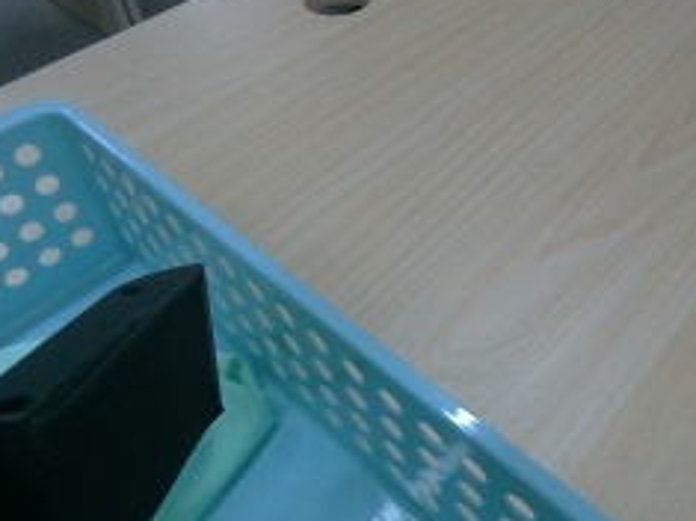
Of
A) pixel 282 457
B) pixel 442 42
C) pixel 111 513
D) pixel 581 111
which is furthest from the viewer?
pixel 442 42

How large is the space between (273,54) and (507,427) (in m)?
0.296

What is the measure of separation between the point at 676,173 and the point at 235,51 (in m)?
0.290

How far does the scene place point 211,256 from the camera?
0.229 metres

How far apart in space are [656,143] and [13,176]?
0.309 metres

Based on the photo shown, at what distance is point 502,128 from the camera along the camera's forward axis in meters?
0.357

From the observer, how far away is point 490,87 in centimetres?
38.5

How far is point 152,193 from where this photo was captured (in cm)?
23.7

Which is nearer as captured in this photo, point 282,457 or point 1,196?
point 282,457

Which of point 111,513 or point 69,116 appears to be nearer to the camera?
point 111,513

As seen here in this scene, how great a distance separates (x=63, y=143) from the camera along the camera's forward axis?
0.910 feet

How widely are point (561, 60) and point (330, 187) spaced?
18.0 cm

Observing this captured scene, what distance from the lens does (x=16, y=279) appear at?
0.972ft

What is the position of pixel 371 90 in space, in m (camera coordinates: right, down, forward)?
(0.016, -0.105, 0.395)

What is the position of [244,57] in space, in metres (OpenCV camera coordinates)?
(-0.066, -0.133, 0.432)

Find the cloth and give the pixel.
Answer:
[191,481]

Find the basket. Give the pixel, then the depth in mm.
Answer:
(312, 333), 199 mm

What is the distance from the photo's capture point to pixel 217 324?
0.278 m

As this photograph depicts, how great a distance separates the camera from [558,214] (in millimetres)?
310
